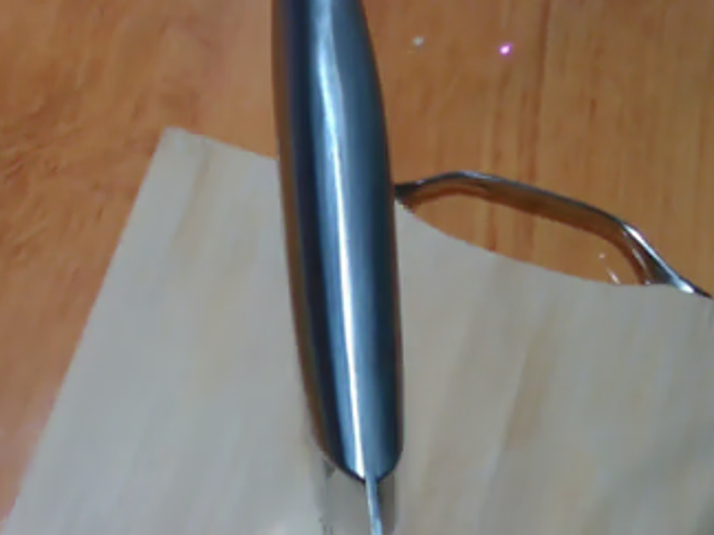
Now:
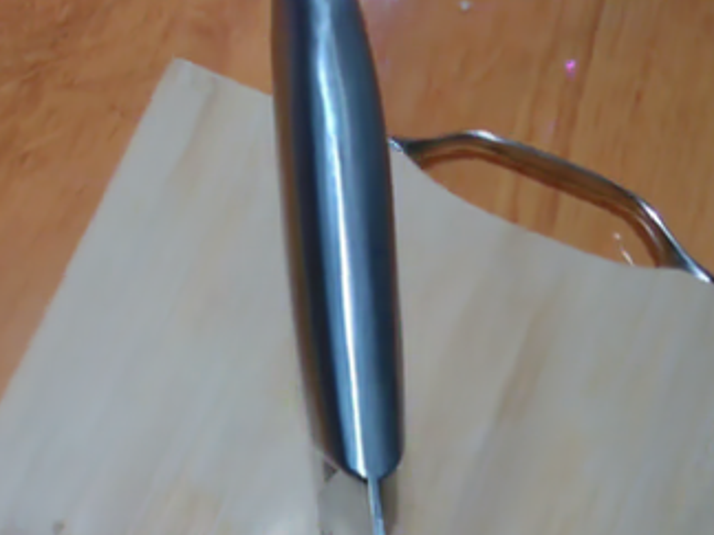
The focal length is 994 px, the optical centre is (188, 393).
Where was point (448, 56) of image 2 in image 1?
[408, 94]
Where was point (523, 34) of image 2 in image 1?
[475, 63]
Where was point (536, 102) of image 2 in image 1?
[498, 125]
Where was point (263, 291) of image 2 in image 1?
[272, 346]
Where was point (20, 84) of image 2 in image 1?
[2, 180]
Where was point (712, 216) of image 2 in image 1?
[683, 209]
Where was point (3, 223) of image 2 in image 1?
[6, 317]
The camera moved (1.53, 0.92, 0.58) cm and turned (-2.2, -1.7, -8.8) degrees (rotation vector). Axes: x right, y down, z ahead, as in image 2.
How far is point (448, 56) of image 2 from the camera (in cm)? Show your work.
Match in image 1: (408, 94)
Lens distortion: small
Without the rotation = (408, 94) rotated by (2.2, 1.7, 8.8) degrees = (489, 90)
Parallax in x = 489 - 448 = 41 px
Pixels from centre = 489 - 188 = 301 px
Depth = (focal length × move right - pixels from centre × move ahead) / parallax = (994 × 1.53 - 301 × 0.58) / 41 = (1520.82 - 174.58) / 41 = 1346.24 / 41 = 32.8 cm
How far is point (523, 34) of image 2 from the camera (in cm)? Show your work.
Match in image 1: (475, 63)
Lens distortion: small
Without the rotation = (475, 63) rotated by (2.2, 1.7, 8.8) degrees = (562, 68)
Parallax in x = 562 - 523 = 39 px
Pixels from centre = 562 - 188 = 374 px
Depth = (focal length × move right - pixels from centre × move ahead) / parallax = (994 × 1.53 - 374 × 0.58) / 39 = (1520.82 - 216.92) / 39 = 1303.9 / 39 = 33.4 cm
